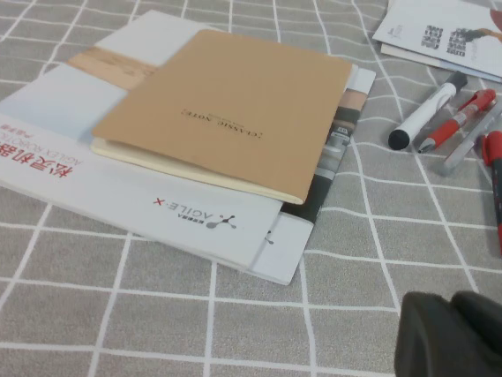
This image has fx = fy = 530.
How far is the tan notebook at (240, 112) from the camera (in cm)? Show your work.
Real size: about 14.3 cm
Endpoints: (135, 87), (328, 133)
Size in the image = sqrt((328 - 135)^2 + (133 - 87)^2) = 198 px
Distance = focal length * real size / size in the image = 530 * 14.3 / 198 = 38.3 cm
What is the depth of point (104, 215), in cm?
30.5
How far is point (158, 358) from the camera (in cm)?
24.2
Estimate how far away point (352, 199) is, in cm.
34.8
